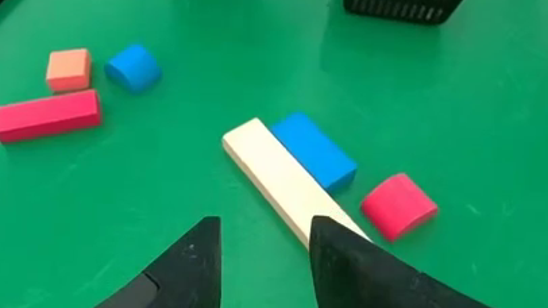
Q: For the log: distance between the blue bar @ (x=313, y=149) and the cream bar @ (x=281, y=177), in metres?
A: 0.03 m
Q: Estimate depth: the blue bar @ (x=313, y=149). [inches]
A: 12 in
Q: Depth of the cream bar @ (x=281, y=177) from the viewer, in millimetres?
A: 280 mm
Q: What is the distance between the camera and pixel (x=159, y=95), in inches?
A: 13 in
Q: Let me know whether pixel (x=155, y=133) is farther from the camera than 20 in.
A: No
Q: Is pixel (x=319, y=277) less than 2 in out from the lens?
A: No
